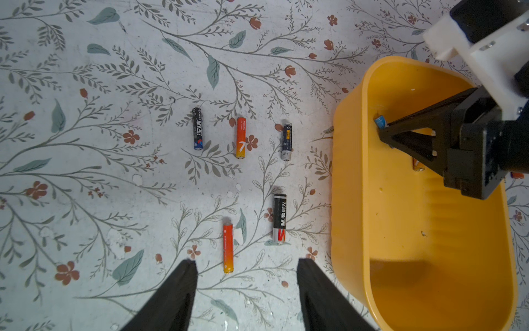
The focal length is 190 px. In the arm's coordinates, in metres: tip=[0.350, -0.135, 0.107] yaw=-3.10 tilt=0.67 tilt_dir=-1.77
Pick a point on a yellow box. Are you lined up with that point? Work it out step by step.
Yellow box: pixel (333, 200)
Where the gripper would land if lowered straight down: (234, 234)
Gap right in the image: about 0.112 m
Gap up in the image: about 0.031 m
Image right, in the arm's axes = (cos(yaw), sin(yaw)) = (cos(-3.10), sin(-3.10)) = (-0.999, -0.042)
Image up, in the arm's axes = (-sin(yaw), cos(yaw)) = (0.042, -0.999)
Move = gap right * image right + gap up * image up = 0.112 * (-0.999, -0.042) + 0.031 * (0.042, -0.999) = (-0.111, -0.036) m
Target = tip + move = (0.350, -0.135) + (-0.111, -0.036) = (0.239, -0.171) m
Length of the move = sqrt((-0.111)^2 + (-0.036)^2) = 0.117 m
Lined up (within 0.02 m)? 0.117 >= 0.02, so no
